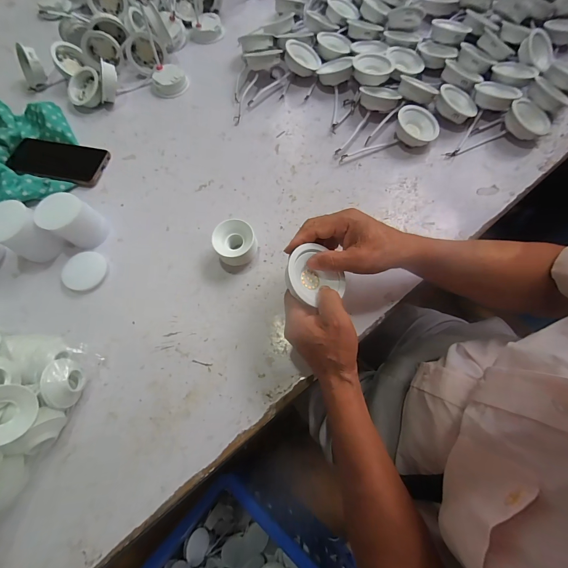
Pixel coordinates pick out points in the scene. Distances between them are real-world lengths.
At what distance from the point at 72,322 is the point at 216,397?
23.3 cm

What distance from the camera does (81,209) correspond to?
1.441 ft

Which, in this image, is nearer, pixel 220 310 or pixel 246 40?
pixel 220 310

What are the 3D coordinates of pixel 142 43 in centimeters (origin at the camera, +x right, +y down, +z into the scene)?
(-26.8, -45.4, 56.9)

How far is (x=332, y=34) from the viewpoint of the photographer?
1.910ft

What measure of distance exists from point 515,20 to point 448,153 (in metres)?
0.34

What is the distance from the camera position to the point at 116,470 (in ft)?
1.21

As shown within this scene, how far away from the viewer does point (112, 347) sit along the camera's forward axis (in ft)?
1.36

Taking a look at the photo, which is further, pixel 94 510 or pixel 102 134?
pixel 102 134

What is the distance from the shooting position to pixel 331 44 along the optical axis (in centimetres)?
57.1

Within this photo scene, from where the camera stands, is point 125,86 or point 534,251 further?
point 125,86

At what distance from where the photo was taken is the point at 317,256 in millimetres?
332

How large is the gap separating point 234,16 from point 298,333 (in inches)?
29.15

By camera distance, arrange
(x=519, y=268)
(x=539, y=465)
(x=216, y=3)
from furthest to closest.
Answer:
(x=216, y=3), (x=519, y=268), (x=539, y=465)

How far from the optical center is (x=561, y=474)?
0.19m

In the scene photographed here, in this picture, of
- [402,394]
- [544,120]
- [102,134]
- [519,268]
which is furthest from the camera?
[102,134]

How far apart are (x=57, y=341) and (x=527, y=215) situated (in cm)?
96.3

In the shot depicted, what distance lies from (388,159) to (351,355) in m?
0.36

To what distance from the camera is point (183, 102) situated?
573 millimetres

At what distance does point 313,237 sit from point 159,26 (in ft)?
1.78

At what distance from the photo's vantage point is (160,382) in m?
0.40

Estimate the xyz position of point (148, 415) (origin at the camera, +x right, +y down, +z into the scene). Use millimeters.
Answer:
(-167, 162, 384)

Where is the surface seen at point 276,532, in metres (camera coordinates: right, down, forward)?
(-0.015, 0.485, 0.615)
